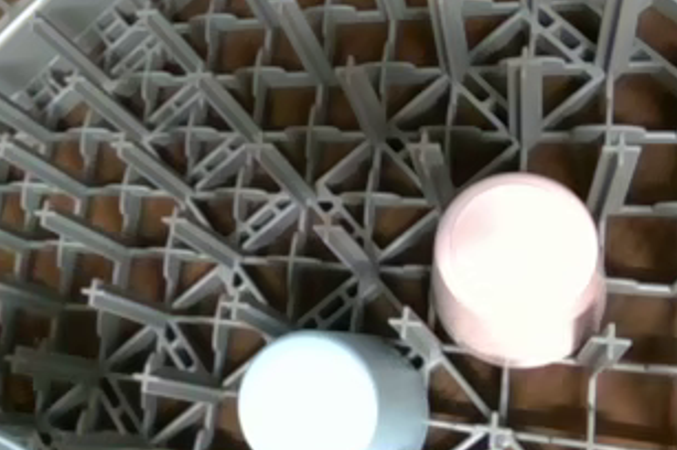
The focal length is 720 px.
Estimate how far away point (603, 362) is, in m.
0.269
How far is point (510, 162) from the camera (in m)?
0.365
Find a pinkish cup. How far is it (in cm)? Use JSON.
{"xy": [517, 268], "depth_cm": 26.1}
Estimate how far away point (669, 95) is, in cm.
34.9
